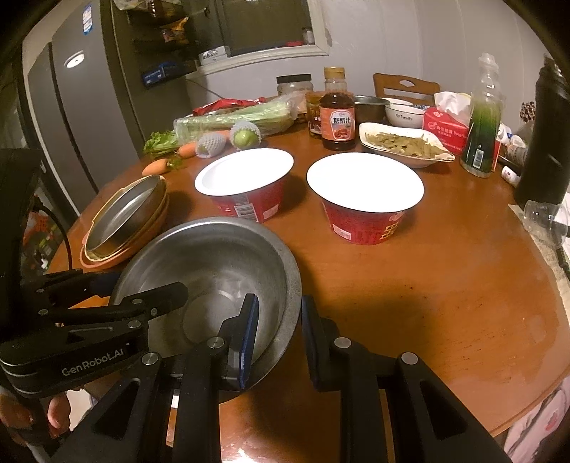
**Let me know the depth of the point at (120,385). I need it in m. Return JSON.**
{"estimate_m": 0.047}

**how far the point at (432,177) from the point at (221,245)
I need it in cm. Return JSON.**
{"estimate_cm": 31.1}

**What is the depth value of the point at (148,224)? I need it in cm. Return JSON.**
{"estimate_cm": 21.1}

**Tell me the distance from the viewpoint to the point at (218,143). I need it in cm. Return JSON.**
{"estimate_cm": 39.9}

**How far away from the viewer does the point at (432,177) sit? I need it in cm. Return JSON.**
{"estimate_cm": 26.6}

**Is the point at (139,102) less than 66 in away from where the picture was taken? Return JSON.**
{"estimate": true}

